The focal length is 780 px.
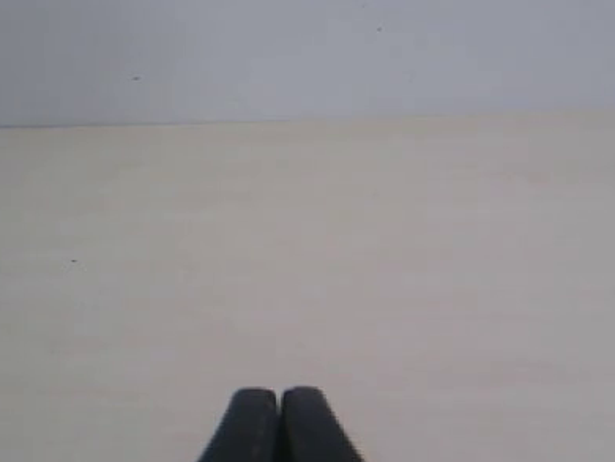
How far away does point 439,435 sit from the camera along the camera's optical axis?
1.213ft

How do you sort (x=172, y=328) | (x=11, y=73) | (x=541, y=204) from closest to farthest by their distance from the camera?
(x=172, y=328), (x=541, y=204), (x=11, y=73)

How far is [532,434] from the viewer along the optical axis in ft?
1.221

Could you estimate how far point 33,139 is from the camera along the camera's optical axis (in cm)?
65.3

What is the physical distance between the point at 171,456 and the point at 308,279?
153 millimetres

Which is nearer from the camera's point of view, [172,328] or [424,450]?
[424,450]

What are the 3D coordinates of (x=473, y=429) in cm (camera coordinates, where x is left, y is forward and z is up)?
(-7.9, 37.4, -9.4)

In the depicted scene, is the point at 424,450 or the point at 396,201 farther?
the point at 396,201

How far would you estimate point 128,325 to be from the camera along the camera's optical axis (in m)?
0.441

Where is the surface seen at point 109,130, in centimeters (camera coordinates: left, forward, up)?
(17.1, 66.7, 8.7)

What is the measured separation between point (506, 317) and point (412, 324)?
5.4cm

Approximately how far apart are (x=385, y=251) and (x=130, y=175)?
8.54 inches

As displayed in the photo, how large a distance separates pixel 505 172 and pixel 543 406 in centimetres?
24.6

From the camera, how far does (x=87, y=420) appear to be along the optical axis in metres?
0.378

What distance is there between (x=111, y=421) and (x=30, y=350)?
3.03 inches

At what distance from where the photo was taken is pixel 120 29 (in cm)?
62.4

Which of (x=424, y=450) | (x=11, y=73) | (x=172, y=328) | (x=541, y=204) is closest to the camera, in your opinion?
(x=424, y=450)

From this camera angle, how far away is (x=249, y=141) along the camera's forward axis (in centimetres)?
64.5

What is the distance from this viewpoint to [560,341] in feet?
1.405

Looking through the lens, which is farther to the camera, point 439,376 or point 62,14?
point 62,14

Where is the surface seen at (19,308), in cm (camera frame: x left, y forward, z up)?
(17.1, 45.5, -4.6)

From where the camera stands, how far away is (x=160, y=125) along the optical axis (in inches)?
26.54

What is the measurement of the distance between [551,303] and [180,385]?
0.712ft
